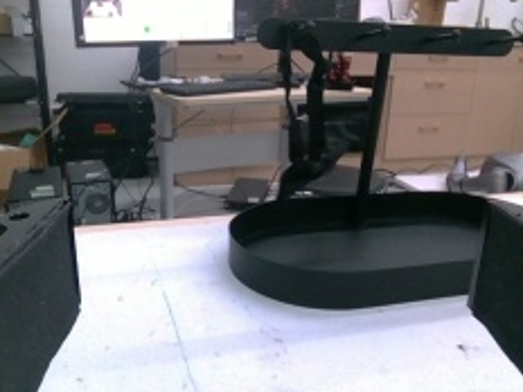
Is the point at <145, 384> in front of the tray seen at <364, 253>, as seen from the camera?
Yes
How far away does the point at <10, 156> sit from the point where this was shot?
2.2m
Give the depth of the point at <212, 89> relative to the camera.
1.6m
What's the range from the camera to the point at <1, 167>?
2.2m
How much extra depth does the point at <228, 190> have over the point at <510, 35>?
2.3m
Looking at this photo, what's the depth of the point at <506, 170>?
2.4m
